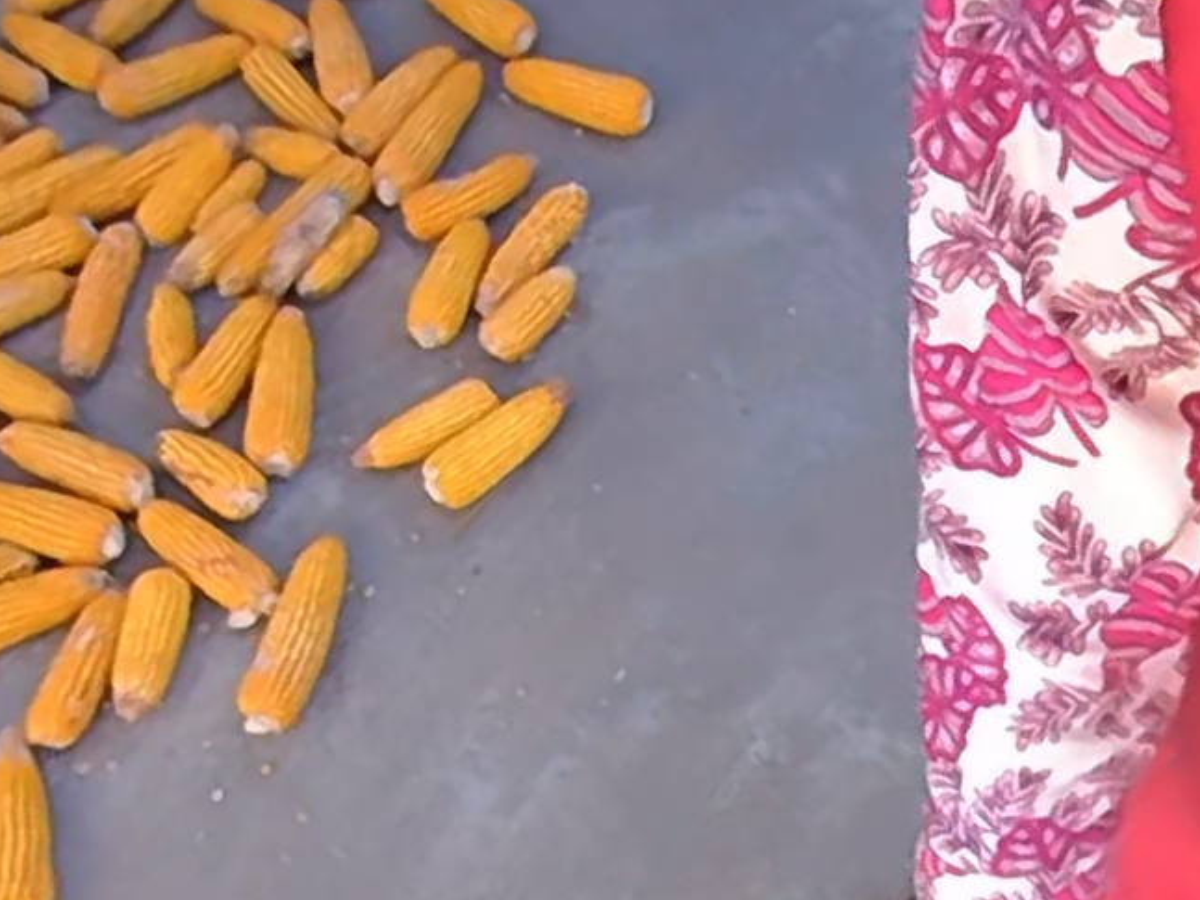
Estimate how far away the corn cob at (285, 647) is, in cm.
126.0
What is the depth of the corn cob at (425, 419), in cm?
137.1
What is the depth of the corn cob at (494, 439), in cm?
135.4
